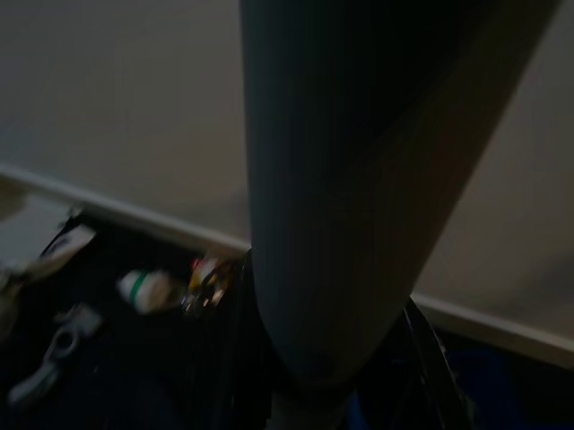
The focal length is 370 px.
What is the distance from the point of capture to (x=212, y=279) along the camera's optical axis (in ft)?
2.56

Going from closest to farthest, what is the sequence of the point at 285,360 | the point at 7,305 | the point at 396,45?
the point at 396,45, the point at 285,360, the point at 7,305

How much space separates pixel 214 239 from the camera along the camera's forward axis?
0.80m

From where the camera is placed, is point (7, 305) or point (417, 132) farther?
point (7, 305)

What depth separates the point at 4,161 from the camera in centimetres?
87.0

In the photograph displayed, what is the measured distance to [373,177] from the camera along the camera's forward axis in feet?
0.15

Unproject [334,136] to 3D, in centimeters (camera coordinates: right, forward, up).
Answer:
(0.5, 4.4, 1.0)

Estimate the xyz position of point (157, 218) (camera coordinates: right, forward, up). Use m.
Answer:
(-0.300, 0.826, -0.005)

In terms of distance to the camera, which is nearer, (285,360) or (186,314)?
(285,360)

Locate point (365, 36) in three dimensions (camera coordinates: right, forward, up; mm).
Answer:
(8, 38, 19)

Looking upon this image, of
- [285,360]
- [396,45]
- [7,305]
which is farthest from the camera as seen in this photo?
[7,305]

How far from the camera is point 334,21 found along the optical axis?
38 millimetres

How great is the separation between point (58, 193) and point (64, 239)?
12.5 cm

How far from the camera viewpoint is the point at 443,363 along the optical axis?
0.07 meters

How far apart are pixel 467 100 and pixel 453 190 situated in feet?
0.04

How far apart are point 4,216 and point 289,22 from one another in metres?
1.15

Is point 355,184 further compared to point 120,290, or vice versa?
point 120,290

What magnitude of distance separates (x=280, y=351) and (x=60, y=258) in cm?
92.0

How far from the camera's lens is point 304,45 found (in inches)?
1.55

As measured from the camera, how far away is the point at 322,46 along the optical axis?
0.04 metres

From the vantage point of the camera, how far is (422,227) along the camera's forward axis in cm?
5.3
